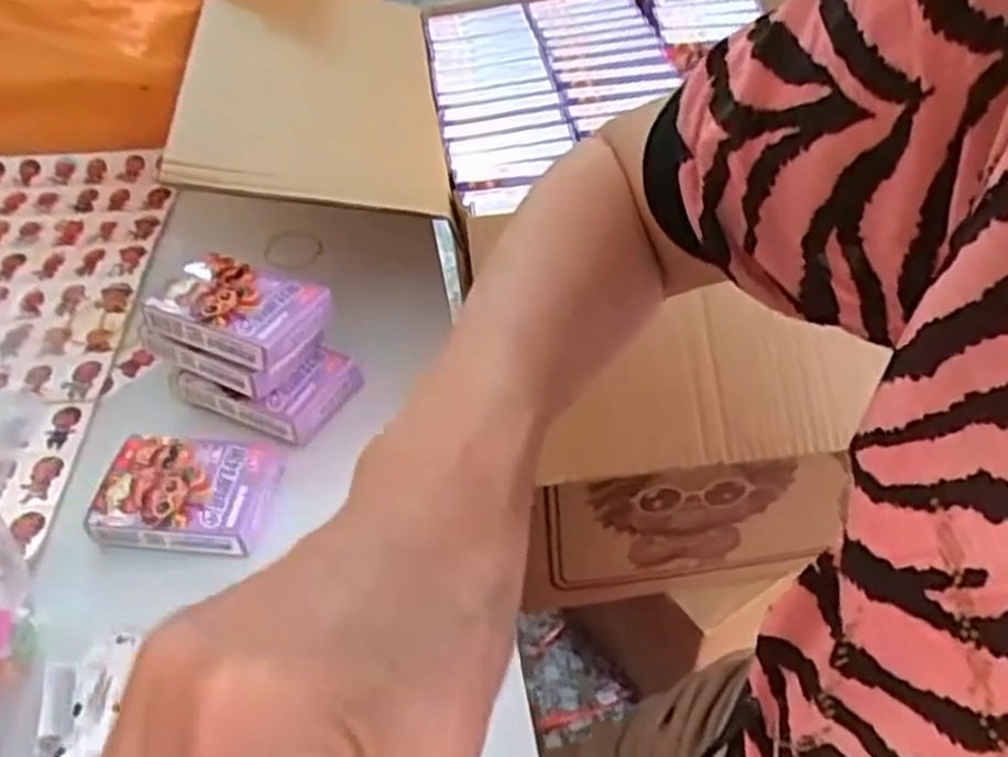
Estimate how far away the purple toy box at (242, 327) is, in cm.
53.1
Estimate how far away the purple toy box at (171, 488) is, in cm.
50.8
